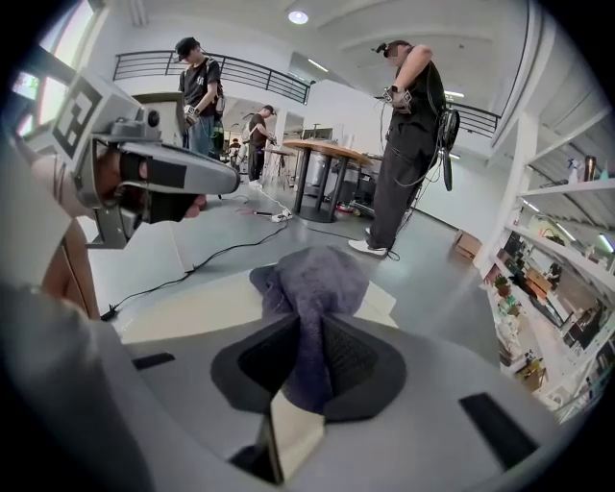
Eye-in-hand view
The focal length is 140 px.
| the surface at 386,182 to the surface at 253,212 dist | 1.25 metres |
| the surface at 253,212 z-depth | 1.44 metres |
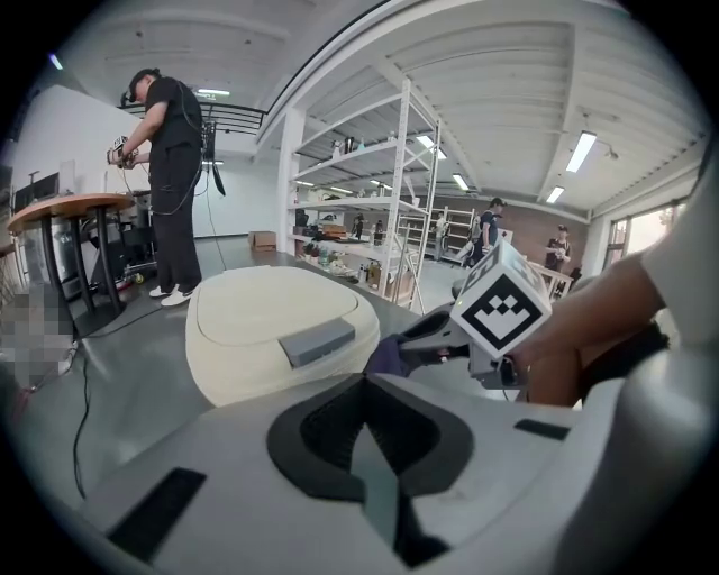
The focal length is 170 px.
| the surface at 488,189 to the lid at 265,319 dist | 6.77 metres |
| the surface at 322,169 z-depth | 1.62 metres |
